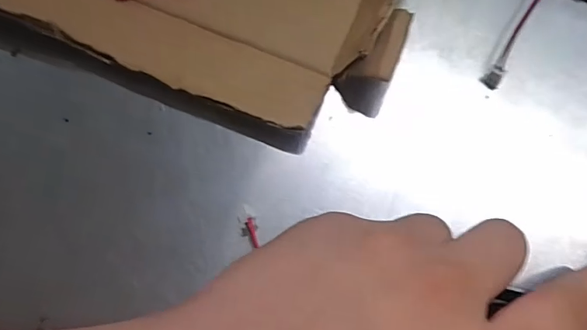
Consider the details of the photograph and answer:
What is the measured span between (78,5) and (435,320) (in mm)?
201

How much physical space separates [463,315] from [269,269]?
56 millimetres

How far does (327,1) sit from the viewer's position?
0.751 feet

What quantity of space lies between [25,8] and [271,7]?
0.107 m

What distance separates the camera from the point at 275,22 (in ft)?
0.744

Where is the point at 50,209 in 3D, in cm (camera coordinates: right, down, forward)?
(-20.4, 3.7, 42.5)

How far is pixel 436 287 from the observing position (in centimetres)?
12.9

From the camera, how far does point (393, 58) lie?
19.8 cm

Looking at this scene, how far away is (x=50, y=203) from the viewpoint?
429mm

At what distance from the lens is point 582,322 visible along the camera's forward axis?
0.459 ft

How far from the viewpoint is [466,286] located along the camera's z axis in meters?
0.133

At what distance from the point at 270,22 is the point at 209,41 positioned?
3.0 cm

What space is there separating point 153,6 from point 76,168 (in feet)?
0.856

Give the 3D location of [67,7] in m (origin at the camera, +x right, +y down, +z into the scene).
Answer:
(-0.100, -0.070, 0.223)

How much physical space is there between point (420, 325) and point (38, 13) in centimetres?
20.5

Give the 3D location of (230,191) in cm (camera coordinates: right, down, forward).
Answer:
(-5.9, 2.5, 46.8)

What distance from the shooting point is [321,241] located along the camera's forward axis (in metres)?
0.144

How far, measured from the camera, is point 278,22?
227 millimetres
